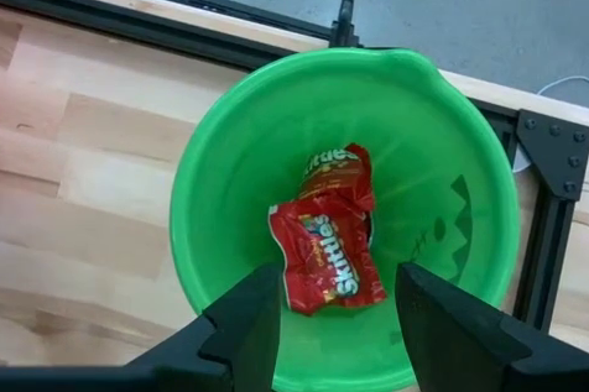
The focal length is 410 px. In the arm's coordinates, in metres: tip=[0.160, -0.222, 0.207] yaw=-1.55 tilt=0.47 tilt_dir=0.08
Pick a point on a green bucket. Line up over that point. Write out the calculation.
Green bucket: pixel (228, 182)
Going straight down, the gripper lands at: (334, 269)
Offset right in the image ≈ -0.061 m
Offset up in the image ≈ 0.049 m
Image right, in the arm's axes = (cos(yaw), sin(yaw)) = (cos(-1.55), sin(-1.55)) = (0.021, -1.000)
Image up, in the arm's axes = (-sin(yaw), cos(yaw)) = (1.000, 0.021)
Move = offset right × image right + offset up × image up = -0.061 × (0.021, -1.000) + 0.049 × (1.000, 0.021) = (0.048, 0.062) m
New position = tip + move = (0.160, -0.222) + (0.048, 0.062) = (0.208, -0.160) m
Distance to move = √(0.048² + 0.062²) = 0.078 m
Lined up already (within 0.02 m)? 0.078 ≥ 0.02, so no
